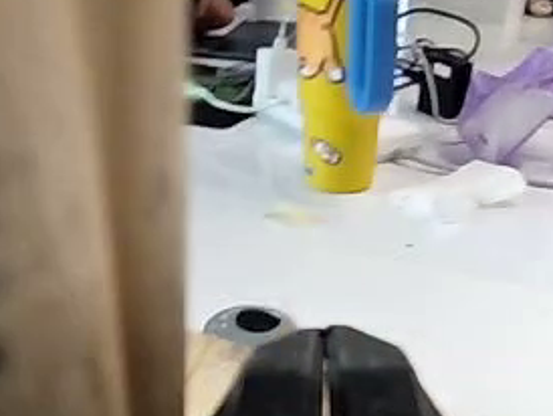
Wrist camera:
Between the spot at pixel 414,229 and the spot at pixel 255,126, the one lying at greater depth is the spot at pixel 255,126.
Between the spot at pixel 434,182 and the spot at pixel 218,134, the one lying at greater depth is the spot at pixel 218,134.
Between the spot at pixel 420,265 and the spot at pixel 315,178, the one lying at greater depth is the spot at pixel 315,178.
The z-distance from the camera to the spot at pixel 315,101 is 56.0cm.
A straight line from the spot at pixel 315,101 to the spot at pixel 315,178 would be 7.1cm long.
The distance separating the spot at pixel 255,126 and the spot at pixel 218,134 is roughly 5.5cm.
